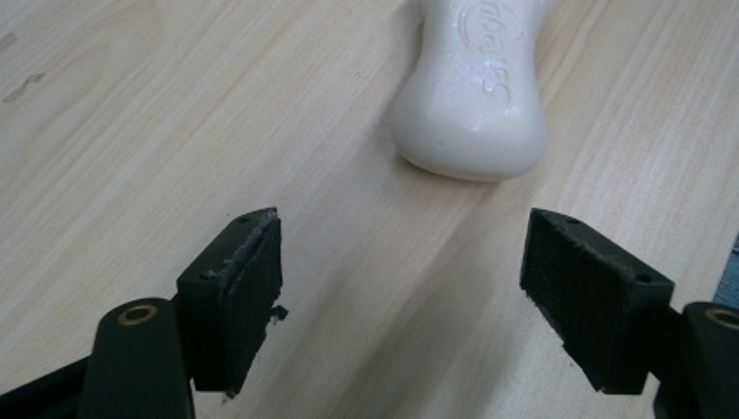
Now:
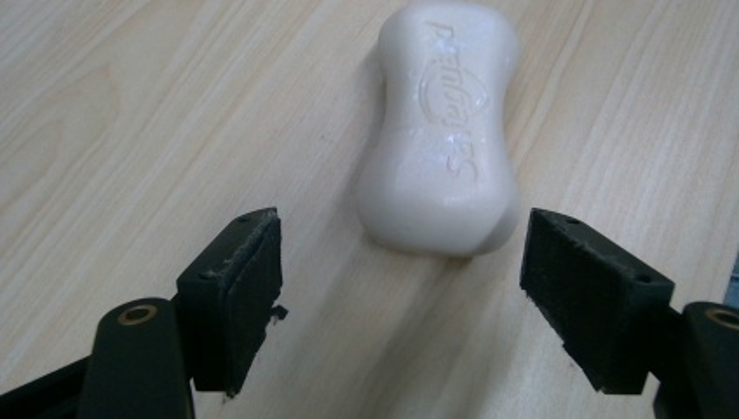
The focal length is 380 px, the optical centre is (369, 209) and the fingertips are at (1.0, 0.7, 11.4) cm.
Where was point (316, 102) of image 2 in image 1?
[352, 42]
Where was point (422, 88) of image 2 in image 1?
[462, 18]
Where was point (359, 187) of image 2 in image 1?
[394, 111]
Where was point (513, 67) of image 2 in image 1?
[546, 11]
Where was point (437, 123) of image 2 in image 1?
[475, 49]
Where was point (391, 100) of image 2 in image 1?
[429, 32]
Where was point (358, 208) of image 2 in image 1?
[392, 130]
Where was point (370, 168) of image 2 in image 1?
[407, 91]
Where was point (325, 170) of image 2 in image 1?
[358, 103]
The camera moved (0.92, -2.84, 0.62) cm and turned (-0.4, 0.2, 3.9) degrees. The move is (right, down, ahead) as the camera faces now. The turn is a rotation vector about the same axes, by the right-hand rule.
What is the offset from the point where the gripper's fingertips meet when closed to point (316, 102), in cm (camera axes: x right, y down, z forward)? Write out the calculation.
Match in image 1: (352, 42)
Lens distortion: small
Without the rotation = (352, 42) rotated by (0.4, -0.2, -3.9) degrees = (339, 40)
Parallax in y = 40 - 102 = -62 px
Pixels from centre = 40 - 209 = -169 px
Depth = (focal length · move down - pixels from centre · move ahead) / parallax = (380 · (-2.84) - (-169) · 0.62) / (-62) = (-1079.2 - (-104.78)) / (-62) = -974.42 / (-62) = 15.7 cm
Right of the camera = (x - centre x) · depth / focal length = (316 - 369) · 15.7 / 380 = -2.2 cm
Down from the camera = (y - centre y) · depth / focal length = (102 - 209) · 15.7 / 380 = -4.4 cm
From the fingertips = (right, down, depth) - fingertips = (-2.2, -4.4, 15.7) - (1.0, 0.7, 11.4) = (-3.2, -5.1, 4.3) cm
Would closing now pinch that exact spot? no
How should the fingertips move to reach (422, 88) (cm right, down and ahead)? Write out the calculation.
Match in image 1: (462, 18)
Lens distortion: small
Without the rotation = (462, 18) rotated by (0.4, -0.2, -3.9) degrees = (448, 9)
Parallax in y = 9 - 88 = -79 px
Pixels from centre = 9 - 209 = -200 px
Depth = (focal length · move down - pixels from centre · move ahead) / parallax = (380 · (-2.84) - (-200) · 0.62) / (-79) = (-1079.2 - (-124)) / (-79) = -955.2 / (-79) = 12.1 cm
Right of the camera = (x - centre x) · depth / focal length = (422 - 369) · 12.1 / 380 = 1.7 cm
Down from the camera = (y - centre y) · depth / focal length = (88 - 209) · 12.1 / 380 = -3.9 cm
From the fingertips = (right, down, depth) - fingertips = (1.7, -3.9, 12.1) - (1.0, 0.7, 11.4) = (0.7, -4.6, 0.7) cm
Would closing now pinch that exact spot? no
